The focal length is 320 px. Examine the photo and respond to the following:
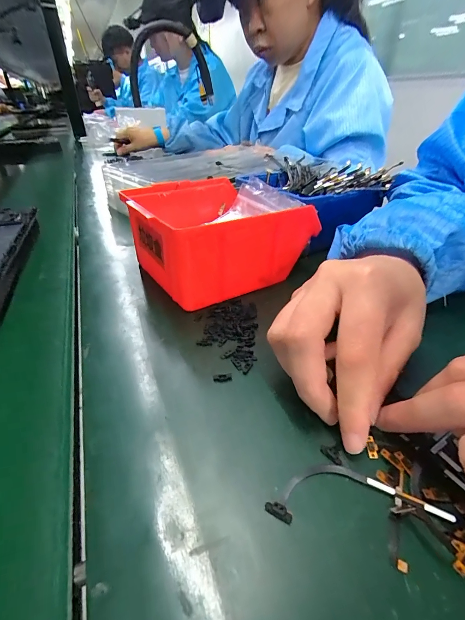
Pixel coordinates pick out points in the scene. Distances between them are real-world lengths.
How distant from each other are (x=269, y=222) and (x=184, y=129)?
69.7 cm

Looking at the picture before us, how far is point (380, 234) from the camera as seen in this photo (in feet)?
0.705

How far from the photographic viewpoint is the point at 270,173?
0.370 m

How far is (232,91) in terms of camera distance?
4.067 feet

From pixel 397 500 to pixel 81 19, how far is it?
2197mm

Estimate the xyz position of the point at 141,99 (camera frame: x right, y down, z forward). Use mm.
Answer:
(-449, -1033, 1567)

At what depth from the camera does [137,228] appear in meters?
0.278

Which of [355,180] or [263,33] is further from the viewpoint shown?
[263,33]

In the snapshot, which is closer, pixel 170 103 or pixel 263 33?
pixel 263 33

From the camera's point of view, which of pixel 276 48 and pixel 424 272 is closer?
pixel 424 272

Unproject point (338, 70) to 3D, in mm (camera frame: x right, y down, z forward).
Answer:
(180, -409, 544)

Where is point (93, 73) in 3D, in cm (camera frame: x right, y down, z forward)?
(-63.2, -107.6, 145.0)

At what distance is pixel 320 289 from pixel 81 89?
5.961 ft

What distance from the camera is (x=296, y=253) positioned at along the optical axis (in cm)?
27.0

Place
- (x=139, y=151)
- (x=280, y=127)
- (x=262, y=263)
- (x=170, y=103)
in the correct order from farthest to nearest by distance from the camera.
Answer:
(x=170, y=103)
(x=139, y=151)
(x=280, y=127)
(x=262, y=263)

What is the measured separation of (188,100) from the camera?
1.156 meters

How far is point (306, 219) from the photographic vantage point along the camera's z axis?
0.838ft

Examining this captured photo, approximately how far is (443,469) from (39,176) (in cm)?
114.1

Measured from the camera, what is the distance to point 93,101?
63.04 inches

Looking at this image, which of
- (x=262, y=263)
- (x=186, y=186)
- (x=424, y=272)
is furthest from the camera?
(x=186, y=186)

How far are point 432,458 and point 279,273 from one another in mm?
169

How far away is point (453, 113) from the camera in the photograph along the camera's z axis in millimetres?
277

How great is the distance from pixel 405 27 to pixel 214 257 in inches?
82.38
